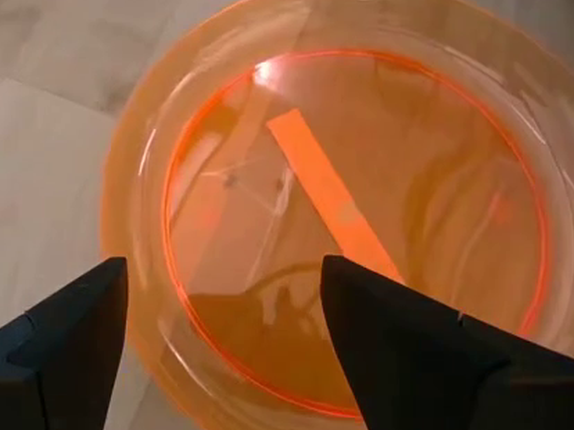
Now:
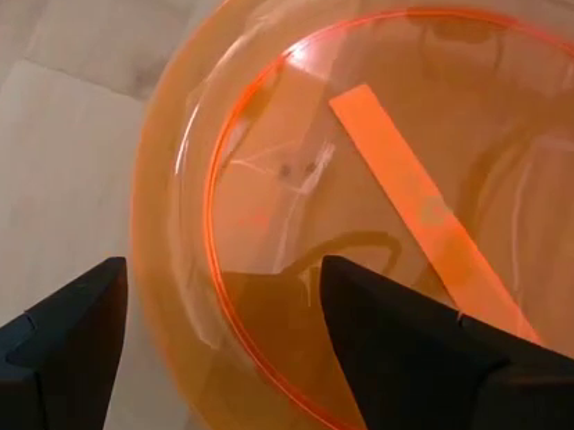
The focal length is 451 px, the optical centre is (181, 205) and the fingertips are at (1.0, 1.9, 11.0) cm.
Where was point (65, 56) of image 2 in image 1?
[47, 76]
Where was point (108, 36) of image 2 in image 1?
[85, 61]
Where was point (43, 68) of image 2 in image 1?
[27, 86]
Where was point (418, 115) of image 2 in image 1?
[338, 138]
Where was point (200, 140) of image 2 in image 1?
[158, 156]
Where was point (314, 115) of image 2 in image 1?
[255, 137]
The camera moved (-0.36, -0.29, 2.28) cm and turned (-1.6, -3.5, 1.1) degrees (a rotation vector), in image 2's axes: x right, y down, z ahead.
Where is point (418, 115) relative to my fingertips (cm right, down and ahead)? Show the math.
Same point in image 1: (338, 138)
Lens distortion: small
Without the rotation = (338, 138) rotated by (1.6, 3.5, -1.1) degrees = (369, 120)
Disparity in x = 369 - 418 = -49 px
Pixels from centre = 369 - 181 = 188 px
Depth = (focal length · move right - pixels from centre · move ahead) / disparity = (451 · (-0.36) - 188 · 2.28) / (-49) = (-162.36 - 428.64) / (-49) = -591 / (-49) = 12.1 cm
Right of the camera = (x - centre x) · depth / focal length = (418 - 181) · 12.1 / 451 = 6.4 cm
Down from the camera = (y - centre y) · depth / focal length = (115 - 205) · 12.1 / 451 = -2.4 cm
Offset = (right, down, depth) - fingertips = (6.4, -2.4, 12.1) - (1.0, 1.9, 11.0) = (5.4, -4.3, 1.1) cm
Between the fingers? no
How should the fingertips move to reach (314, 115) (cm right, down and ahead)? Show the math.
Same point in image 1: (255, 137)
Lens distortion: small
Without the rotation = (255, 137) rotated by (1.6, 3.5, -1.1) degrees = (283, 121)
Disparity in x = 283 - 314 = -31 px
Pixels from centre = 283 - 181 = 102 px
Depth = (focal length · move right - pixels from centre · move ahead) / disparity = (451 · (-0.36) - 102 · 2.28) / (-31) = (-162.36 - 232.56) / (-31) = -394.92 / (-31) = 12.7 cm
Right of the camera = (x - centre x) · depth / focal length = (314 - 181) · 12.7 / 451 = 3.7 cm
Down from the camera = (y - centre y) · depth / focal length = (115 - 205) · 12.7 / 451 = -2.5 cm
Offset = (right, down, depth) - fingertips = (3.7, -2.5, 12.7) - (1.0, 1.9, 11.0) = (2.7, -4.4, 1.7) cm
Between the fingers? no
